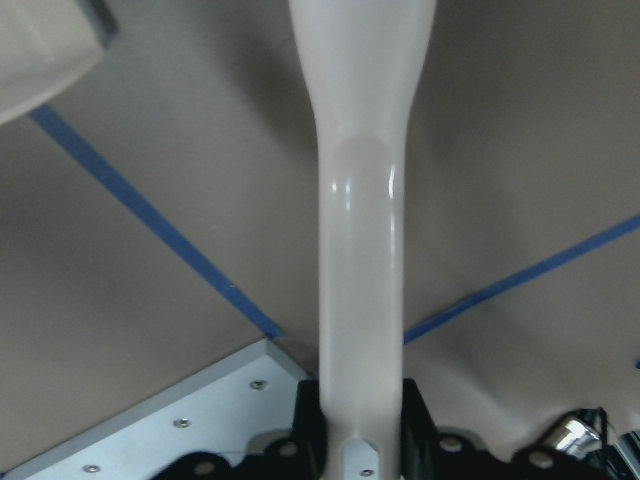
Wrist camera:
Give me the range from the camera to point column 260, row 373. In cm, please. 27.3
camera to point column 366, row 211 distance pls
In cm, please. 12.1
How far away does point column 180, row 344 sit from the point where this was shot (cm)? 27.0
From the camera, how far is point column 489, row 439 (cm)? 36.8
Report the depth value at point column 229, row 114. In cm, please. 19.5
Which is further off, point column 296, row 139 or point column 356, row 189? point column 296, row 139
